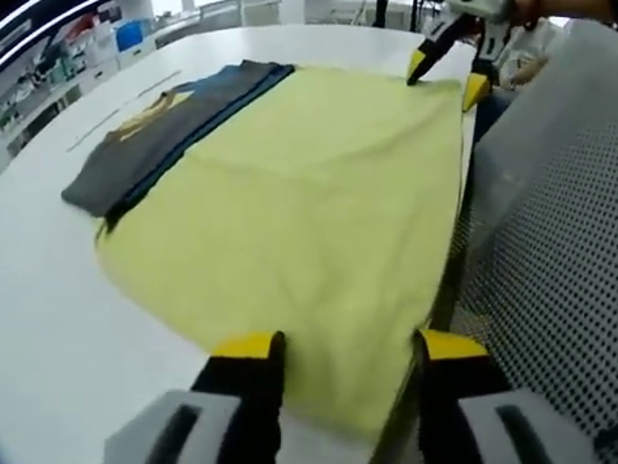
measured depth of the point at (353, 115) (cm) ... 25.8
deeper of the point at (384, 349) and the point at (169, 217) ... point at (169, 217)
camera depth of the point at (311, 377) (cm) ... 11.8
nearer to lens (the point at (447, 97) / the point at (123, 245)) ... point at (123, 245)
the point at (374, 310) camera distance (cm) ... 13.5
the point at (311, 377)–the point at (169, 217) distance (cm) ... 15.4
